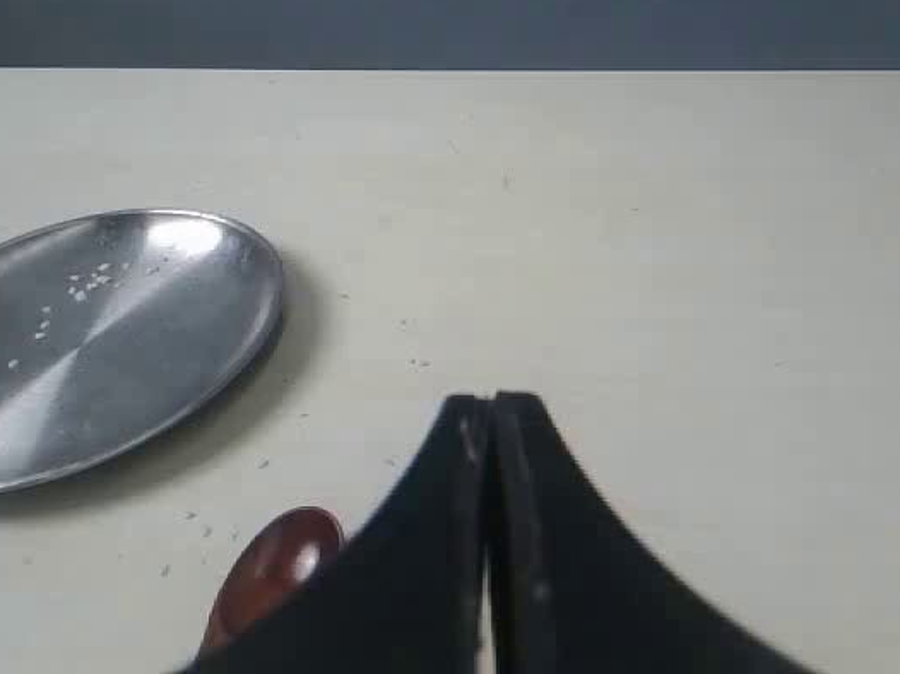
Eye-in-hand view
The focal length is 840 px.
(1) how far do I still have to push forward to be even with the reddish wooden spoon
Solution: about 13.9 cm
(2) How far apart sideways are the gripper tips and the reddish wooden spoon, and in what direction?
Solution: left 6.7 cm
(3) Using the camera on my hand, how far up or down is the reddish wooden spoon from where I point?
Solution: down 13.4 cm
